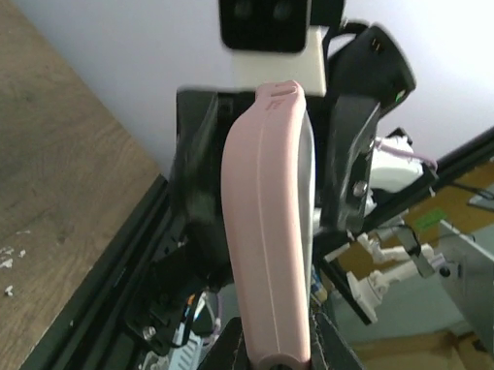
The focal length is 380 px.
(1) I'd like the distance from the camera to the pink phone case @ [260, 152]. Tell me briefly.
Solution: Around 6.2 cm.
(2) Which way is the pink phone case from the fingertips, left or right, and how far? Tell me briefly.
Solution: Best guess: 0.3 cm left.
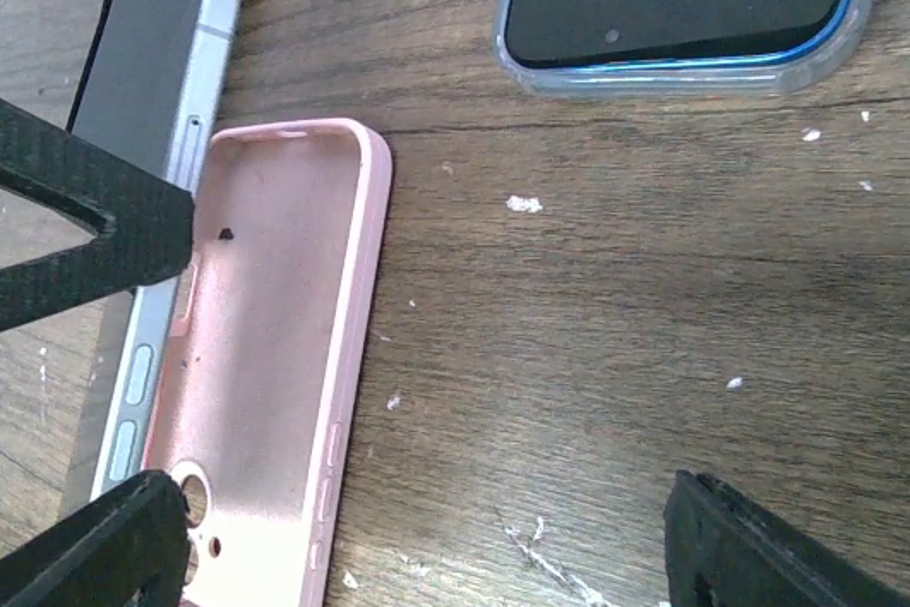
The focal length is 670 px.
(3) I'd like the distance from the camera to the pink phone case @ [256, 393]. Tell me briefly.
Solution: Around 20.3 cm.
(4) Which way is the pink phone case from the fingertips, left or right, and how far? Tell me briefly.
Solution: Best guess: 5.1 cm left.
